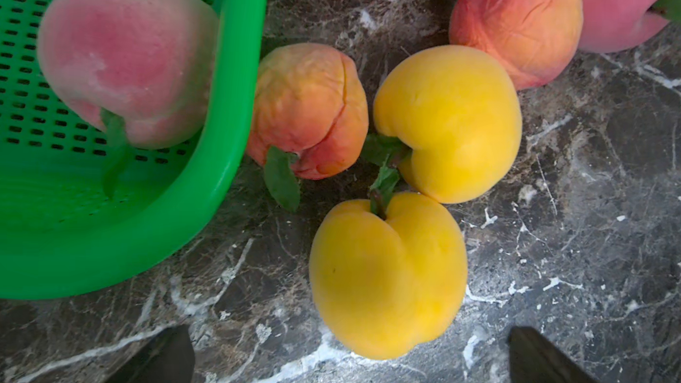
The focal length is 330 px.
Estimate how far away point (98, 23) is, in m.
0.130
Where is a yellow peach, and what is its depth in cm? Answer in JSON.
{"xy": [387, 275], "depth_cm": 14.4}
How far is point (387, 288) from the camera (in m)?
0.143
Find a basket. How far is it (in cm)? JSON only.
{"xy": [34, 260], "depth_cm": 10.6}
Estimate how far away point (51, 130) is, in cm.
19.3
